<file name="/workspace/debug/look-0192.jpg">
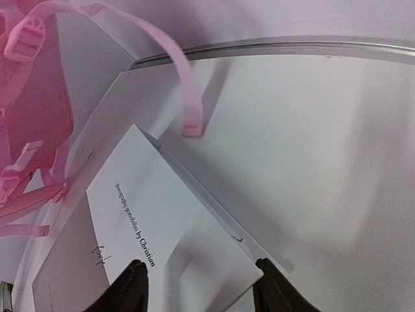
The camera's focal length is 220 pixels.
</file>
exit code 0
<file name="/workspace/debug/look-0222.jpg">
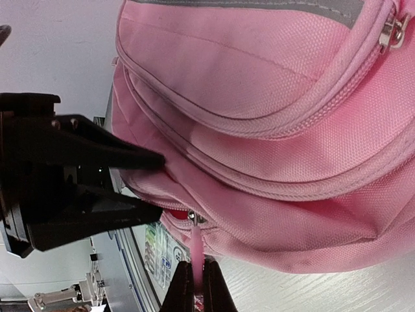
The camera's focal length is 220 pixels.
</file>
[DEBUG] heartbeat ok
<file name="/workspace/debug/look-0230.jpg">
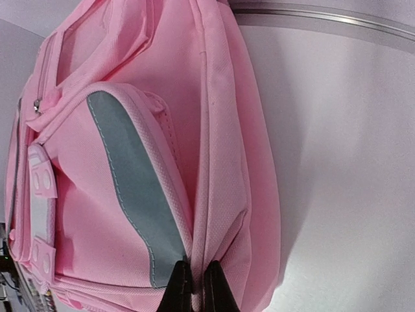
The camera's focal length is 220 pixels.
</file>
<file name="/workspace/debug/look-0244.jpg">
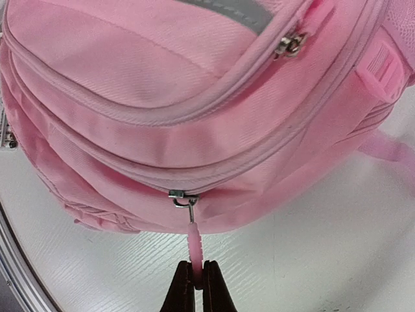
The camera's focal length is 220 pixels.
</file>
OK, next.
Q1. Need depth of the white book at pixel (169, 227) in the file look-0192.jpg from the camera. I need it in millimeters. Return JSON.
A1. {"value_mm": 124}

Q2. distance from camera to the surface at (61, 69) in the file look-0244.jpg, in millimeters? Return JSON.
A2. {"value_mm": 93}

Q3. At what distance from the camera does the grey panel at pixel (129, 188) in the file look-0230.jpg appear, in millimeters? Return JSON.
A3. {"value_mm": 110}

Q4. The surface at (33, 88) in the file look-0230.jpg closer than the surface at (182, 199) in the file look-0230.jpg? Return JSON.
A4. {"value": false}

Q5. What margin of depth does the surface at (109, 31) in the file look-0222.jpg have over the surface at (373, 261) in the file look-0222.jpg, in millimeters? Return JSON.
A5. {"value_mm": 384}

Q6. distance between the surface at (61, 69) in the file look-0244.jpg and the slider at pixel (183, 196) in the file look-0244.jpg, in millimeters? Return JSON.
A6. {"value_mm": 90}

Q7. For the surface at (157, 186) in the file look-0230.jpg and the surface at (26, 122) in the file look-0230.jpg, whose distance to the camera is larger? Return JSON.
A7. {"value": "surface at (26, 122) in the file look-0230.jpg"}

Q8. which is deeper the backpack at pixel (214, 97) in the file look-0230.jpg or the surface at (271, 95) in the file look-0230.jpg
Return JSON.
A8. {"value": "surface at (271, 95) in the file look-0230.jpg"}

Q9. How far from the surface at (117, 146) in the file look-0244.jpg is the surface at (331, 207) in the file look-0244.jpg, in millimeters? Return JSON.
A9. {"value_mm": 170}

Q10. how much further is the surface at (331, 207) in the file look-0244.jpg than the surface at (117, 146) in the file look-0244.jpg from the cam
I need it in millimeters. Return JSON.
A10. {"value_mm": 64}

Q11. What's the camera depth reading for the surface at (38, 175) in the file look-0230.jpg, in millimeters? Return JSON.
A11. {"value_mm": 169}

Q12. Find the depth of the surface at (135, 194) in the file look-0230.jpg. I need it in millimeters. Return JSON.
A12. {"value_mm": 108}

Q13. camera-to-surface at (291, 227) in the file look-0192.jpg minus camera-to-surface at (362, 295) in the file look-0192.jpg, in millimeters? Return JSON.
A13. {"value_mm": 41}

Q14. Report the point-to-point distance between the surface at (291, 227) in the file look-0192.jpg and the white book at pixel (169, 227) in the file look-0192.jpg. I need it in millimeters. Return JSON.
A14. {"value_mm": 71}

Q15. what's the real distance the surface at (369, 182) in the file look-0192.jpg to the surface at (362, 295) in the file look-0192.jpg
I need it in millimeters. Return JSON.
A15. {"value_mm": 61}

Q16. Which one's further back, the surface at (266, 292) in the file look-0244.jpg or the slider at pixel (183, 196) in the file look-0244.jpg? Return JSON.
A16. {"value": "surface at (266, 292) in the file look-0244.jpg"}

